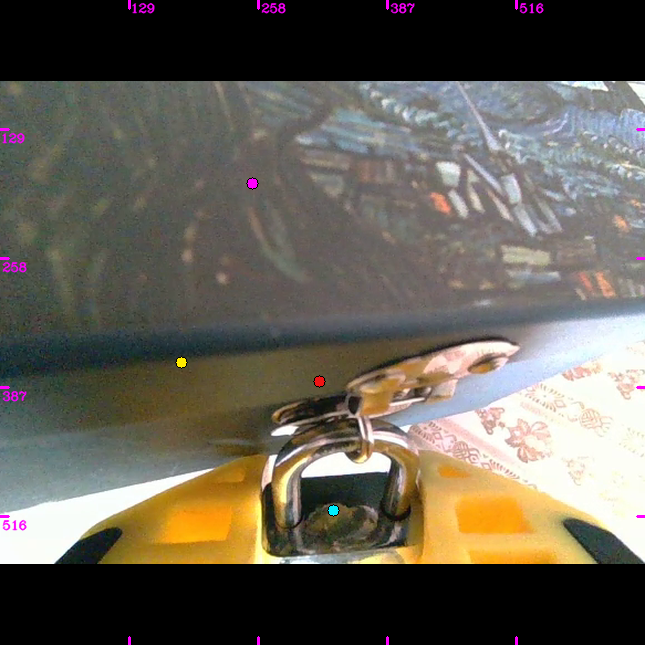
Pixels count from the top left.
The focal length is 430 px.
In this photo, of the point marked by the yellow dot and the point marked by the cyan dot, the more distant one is the point marked by the cyan dot.
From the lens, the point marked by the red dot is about six centimetres away.
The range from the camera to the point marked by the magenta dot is six centimetres.
